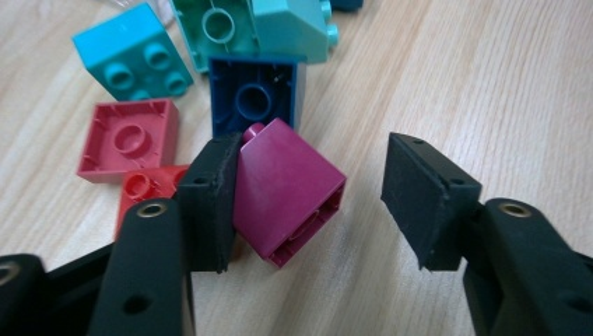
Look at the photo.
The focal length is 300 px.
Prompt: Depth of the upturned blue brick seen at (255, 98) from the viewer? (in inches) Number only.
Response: 4.5

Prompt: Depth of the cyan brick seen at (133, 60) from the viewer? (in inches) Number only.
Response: 4.5

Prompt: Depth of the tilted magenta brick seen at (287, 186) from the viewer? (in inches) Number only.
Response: 3.4

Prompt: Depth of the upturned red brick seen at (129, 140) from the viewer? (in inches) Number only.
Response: 4.8

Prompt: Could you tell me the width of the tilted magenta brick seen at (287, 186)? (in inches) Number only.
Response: 1.3

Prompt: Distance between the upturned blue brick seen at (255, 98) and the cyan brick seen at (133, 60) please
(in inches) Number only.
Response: 1.9

